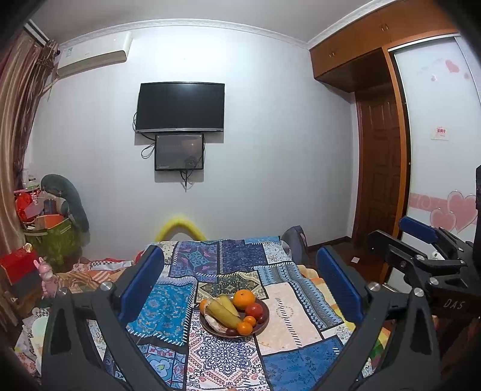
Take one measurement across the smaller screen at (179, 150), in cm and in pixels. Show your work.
True size ≈ 30.3 cm
Edge pixels: (179, 133), (179, 172)
Apparent size = 172 − 133 = 39 px
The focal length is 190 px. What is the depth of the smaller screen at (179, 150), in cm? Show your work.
Distance = focal length × true size / apparent size = 190 × 30.3 / 39 = 147.6 cm
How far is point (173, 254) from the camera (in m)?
0.716
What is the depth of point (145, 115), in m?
1.234
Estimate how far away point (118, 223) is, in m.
1.336
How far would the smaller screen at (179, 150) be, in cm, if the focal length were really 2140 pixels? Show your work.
Distance = focal length × true size / apparent size = 2140 × 30.3 / 39 = 1662.6 cm
